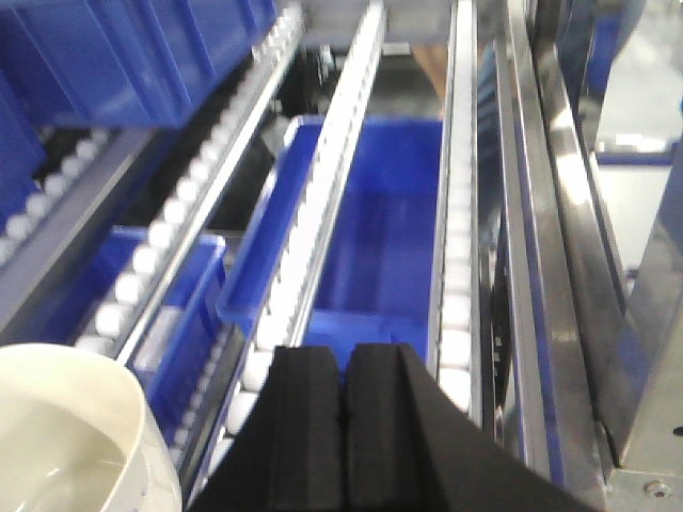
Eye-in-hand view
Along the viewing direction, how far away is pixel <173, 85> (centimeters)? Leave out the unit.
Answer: 57.7
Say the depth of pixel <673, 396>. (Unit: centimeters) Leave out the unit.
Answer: 24.7
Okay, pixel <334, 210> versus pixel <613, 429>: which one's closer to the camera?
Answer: pixel <613, 429>
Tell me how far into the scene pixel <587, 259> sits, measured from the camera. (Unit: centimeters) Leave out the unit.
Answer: 41.5
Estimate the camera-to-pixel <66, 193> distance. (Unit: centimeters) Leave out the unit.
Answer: 58.6
